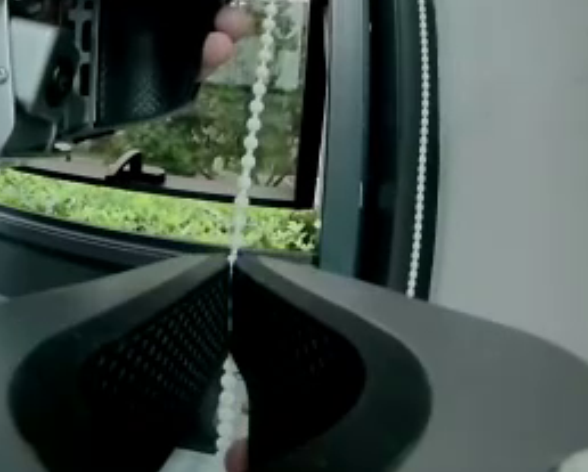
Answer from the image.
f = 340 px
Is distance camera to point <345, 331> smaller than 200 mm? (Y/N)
Y.
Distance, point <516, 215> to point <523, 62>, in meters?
0.077 m.
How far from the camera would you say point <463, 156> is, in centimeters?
22.2 cm.
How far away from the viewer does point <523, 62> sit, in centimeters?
14.8 cm.
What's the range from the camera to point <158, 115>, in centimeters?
12.4 cm.
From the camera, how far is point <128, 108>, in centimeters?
11.8 cm.
